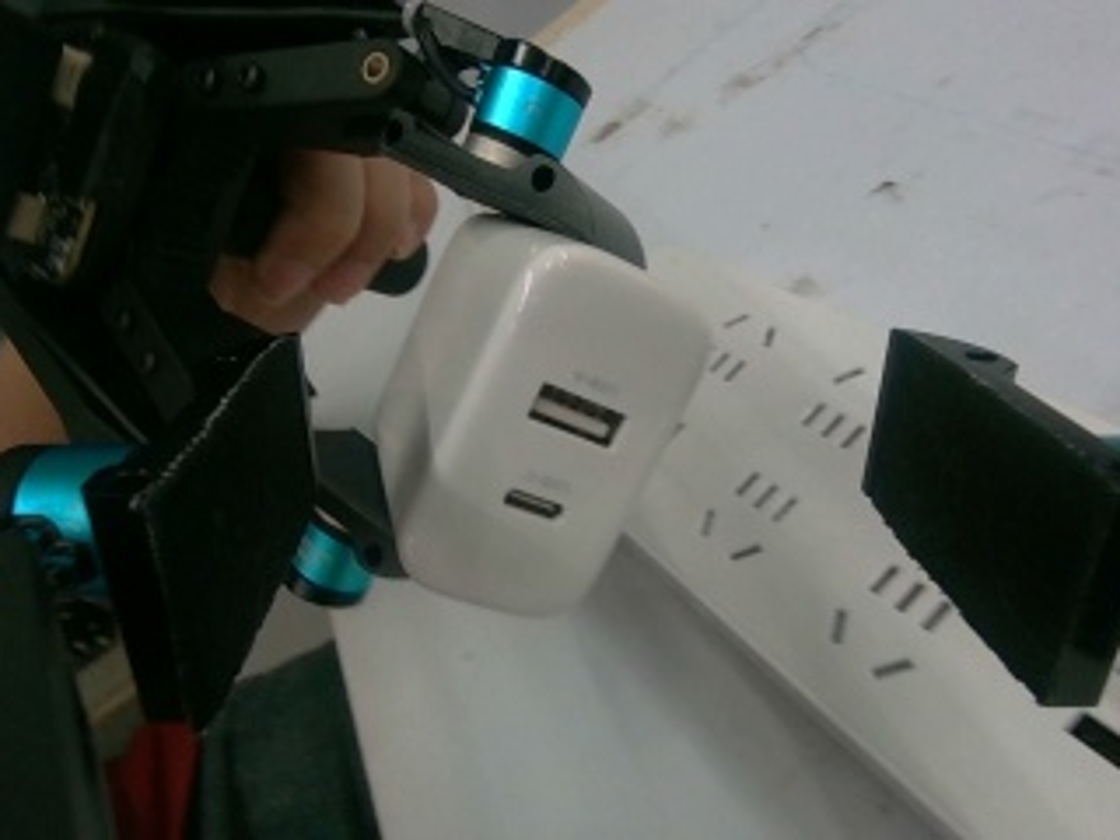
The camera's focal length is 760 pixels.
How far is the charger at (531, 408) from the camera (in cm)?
10.8
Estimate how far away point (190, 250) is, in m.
0.15
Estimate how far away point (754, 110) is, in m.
0.34
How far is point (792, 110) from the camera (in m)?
0.33
